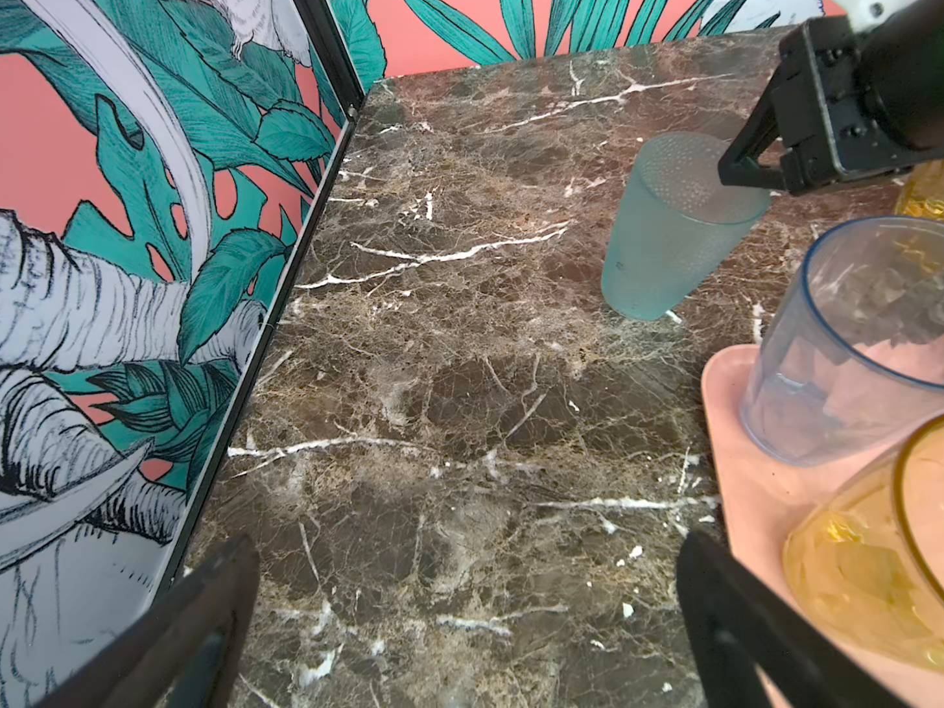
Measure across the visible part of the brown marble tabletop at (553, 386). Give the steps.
Real span ~ 38.7 cm
Edge pixels: (297, 287), (707, 445)
Apparent span = sqrt((707 - 297)**2 + (445 - 287)**2) = 439 px
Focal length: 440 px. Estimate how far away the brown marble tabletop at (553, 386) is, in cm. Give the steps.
Depth = focal length * real span / apparent span = 440 * 38.7 / 439 = 38.8 cm
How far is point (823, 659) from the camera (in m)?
0.061
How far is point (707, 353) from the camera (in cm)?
33.3
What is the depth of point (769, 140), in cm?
25.5
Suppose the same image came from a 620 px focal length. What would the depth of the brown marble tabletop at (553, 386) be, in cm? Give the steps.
Depth = focal length * real span / apparent span = 620 * 38.7 / 439 = 54.7 cm
